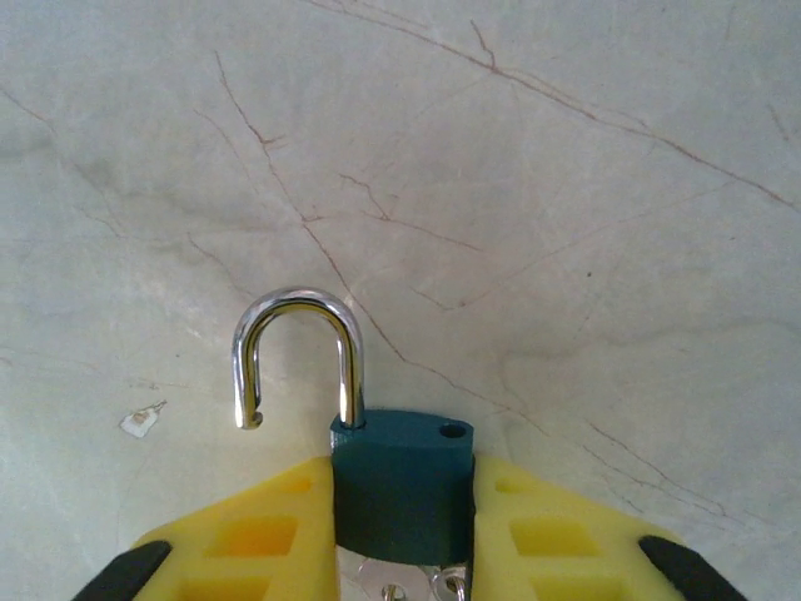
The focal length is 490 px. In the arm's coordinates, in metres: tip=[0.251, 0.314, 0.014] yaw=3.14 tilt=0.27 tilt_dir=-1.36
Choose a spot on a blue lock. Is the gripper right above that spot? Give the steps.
Blue lock: pixel (401, 482)
Going straight down, the gripper lands at: (402, 487)
Offset right in the picture ≈ 0.001 m
Offset up in the picture ≈ 0.006 m
Picture right, in the arm's axes = (cos(yaw), sin(yaw)) = (cos(3.14), sin(3.14)) = (-1.000, 0.002)
Picture up, in the arm's axes = (-sin(yaw), cos(yaw)) = (-0.002, -1.000)
Move = offset right × picture right + offset up × picture up = 0.001 × (-1.000, 0.002) + 0.006 × (-0.002, -1.000) = (-0.001, -0.006) m
Target = tip + move = (0.251, 0.314) + (-0.001, -0.006) = (0.250, 0.308) m
Length of the move = √((-0.001)² + (-0.006)²) = 0.006 m
Lined up (within 0.02 m)? 0.006 < 0.02, so yes
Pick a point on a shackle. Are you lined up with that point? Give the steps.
Shackle: pixel (299, 299)
Going straight down, the gripper lands at: (402, 487)
Offset right in the picture ≈ -0.016 m
Offset up in the picture ≈ 0.037 m
Picture right, in the arm's axes = (cos(yaw), sin(yaw)) = (cos(3.14), sin(3.14)) = (-1.000, 0.002)
Picture up, in the arm's axes = (-sin(yaw), cos(yaw)) = (-0.002, -1.000)
Move = offset right × picture right + offset up × picture up = -0.016 × (-1.000, 0.002) + 0.037 × (-0.002, -1.000) = (0.016, -0.037) m
Target = tip + move = (0.251, 0.314) + (0.016, -0.037) = (0.267, 0.277) m
Length of the move = √(0.016² + (-0.037)²) = 0.040 m
Lined up (within 0.02 m)? 0.040 ≥ 0.02, so no
